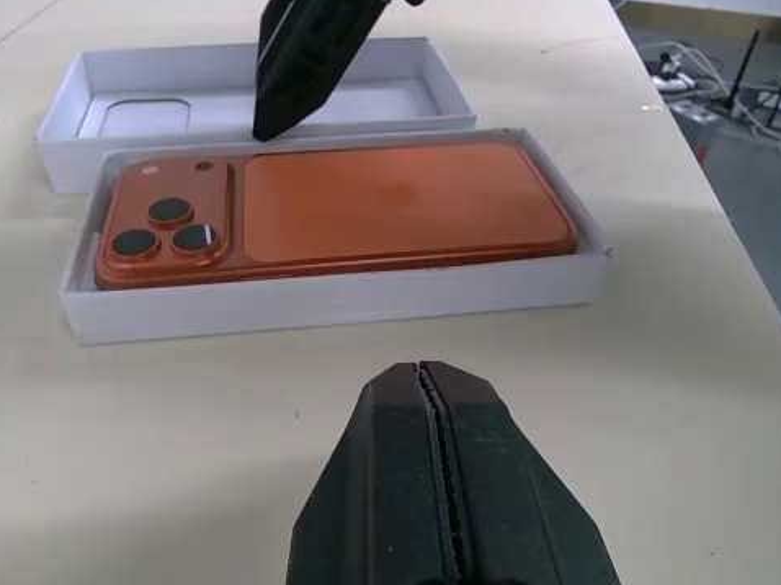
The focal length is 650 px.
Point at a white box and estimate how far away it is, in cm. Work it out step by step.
Pixel: (283, 303)
Opposite edges: (72, 250), (583, 208)
Size in pixels = √((583 - 72)² + (250 - 208)²) = 513 px
Actual size ≈ 17.6 cm
Depth = focal length · actual size / size in pixels = 650 · 17.6 / 513 = 22.3 cm
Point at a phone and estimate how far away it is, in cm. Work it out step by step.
Pixel: (191, 221)
Opposite edges: (103, 227), (554, 195)
Size in pixels = √((554 - 103)² + (227 - 195)²) = 452 px
Actual size ≈ 15.8 cm
Depth = focal length · actual size / size in pixels = 650 · 15.8 / 452 = 22.7 cm
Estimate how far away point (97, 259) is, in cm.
20.4
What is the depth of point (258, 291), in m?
0.199
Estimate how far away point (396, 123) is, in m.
0.281
